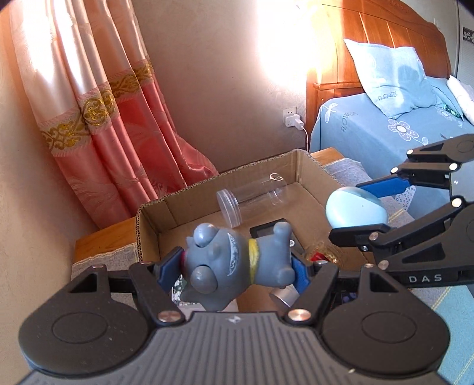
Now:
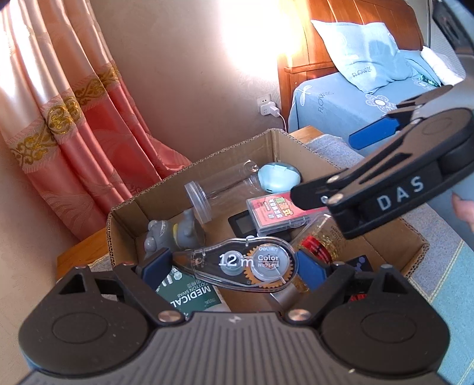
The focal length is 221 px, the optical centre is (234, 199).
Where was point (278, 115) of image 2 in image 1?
[301, 128]
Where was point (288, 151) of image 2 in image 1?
[310, 172]
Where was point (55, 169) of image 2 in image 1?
[85, 158]
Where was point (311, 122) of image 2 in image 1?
[332, 140]
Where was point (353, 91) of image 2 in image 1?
[377, 114]
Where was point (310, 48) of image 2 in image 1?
[340, 66]
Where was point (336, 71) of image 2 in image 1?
[363, 92]
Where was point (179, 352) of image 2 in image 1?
on the gripper
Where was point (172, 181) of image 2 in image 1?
[201, 187]
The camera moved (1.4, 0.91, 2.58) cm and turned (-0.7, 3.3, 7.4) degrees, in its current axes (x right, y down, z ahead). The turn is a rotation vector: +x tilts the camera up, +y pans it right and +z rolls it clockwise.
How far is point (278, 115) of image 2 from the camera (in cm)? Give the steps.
Match in image 1: (301, 128)
Lens distortion: too large to triangulate
Estimated depth ≈ 107.9 cm
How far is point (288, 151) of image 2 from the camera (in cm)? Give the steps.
Match in image 1: (310, 172)
Lens distortion: small
With the camera's turn undone = (310, 172) rotated by (0.7, -3.3, -7.4) degrees = (292, 161)
Shift in y = 161 − 151 = 10 px
Pixels from centre = 161 − 199 = -38 px
Depth = (focal length × move down − pixels from centre × move ahead) ÷ shift = (221 × 0.91 − (-38) × 2.58) ÷ 10 = (201.11 − (-98.04)) ÷ 10 = 299.15 ÷ 10 = 29.9 cm
